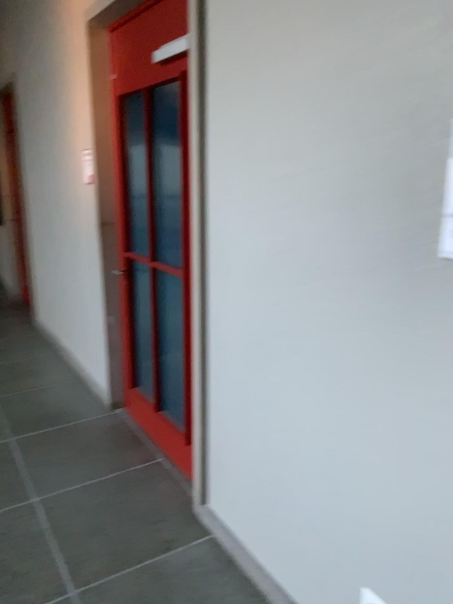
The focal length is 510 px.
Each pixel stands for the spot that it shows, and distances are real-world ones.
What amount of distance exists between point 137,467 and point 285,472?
3.85 ft

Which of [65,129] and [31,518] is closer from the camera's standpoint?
[31,518]

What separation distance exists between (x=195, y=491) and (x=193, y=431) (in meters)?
0.33

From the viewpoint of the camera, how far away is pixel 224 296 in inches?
81.6

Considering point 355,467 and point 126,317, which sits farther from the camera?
point 126,317

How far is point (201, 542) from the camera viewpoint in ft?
7.33

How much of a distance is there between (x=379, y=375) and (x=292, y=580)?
1.00 meters

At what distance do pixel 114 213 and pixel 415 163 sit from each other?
2.43 meters

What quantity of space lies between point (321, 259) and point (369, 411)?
1.53 feet

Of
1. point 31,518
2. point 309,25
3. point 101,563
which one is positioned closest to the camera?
point 309,25

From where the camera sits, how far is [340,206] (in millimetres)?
1444

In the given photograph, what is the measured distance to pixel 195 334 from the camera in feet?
7.37

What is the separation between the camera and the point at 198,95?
1991 millimetres

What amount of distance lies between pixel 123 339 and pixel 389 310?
2338 mm

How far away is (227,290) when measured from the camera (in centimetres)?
205

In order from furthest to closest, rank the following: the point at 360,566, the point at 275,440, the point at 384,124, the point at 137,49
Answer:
the point at 137,49 > the point at 275,440 > the point at 360,566 > the point at 384,124

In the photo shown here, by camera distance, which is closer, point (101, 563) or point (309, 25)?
point (309, 25)

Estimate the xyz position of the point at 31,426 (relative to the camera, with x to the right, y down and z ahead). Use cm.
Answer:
(-122, 78, 321)

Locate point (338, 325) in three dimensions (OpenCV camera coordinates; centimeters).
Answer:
(33, 7, 152)

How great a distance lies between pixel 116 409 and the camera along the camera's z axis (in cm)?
348

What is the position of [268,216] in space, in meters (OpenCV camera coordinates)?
(0.15, -0.30, 1.76)

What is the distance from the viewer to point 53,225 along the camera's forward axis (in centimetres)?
463

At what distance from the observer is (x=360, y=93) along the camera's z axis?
1.32 m
